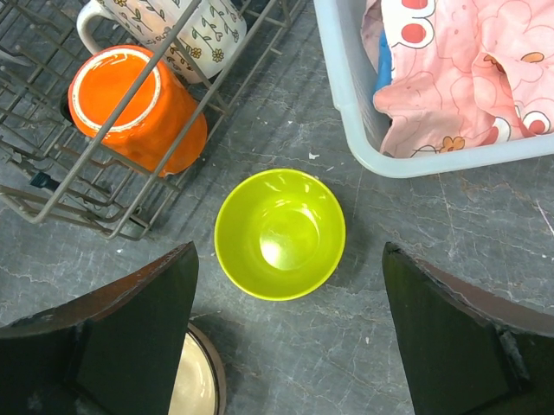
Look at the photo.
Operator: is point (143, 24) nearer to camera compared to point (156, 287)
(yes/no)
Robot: No.
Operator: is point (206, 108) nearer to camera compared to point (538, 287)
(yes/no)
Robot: No.
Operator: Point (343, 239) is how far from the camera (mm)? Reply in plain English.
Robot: Roughly 304 mm from the viewpoint.
